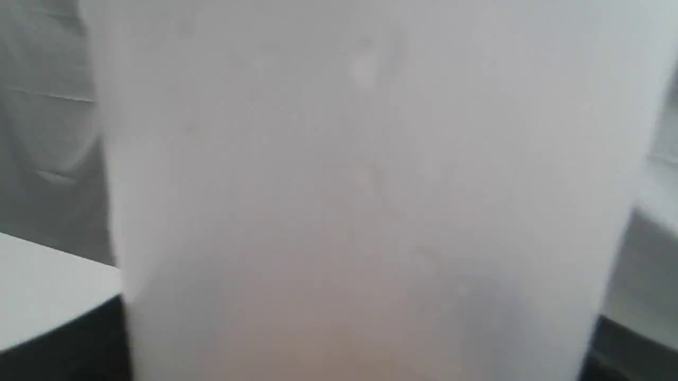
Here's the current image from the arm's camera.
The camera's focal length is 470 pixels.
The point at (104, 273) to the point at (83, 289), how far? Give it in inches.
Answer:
Approx. 1.6 in
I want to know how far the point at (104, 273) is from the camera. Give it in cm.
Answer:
Approx. 57.5 cm
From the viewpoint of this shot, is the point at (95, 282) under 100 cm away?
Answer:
Yep
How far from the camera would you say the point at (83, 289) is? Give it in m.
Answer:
Approx. 0.534 m
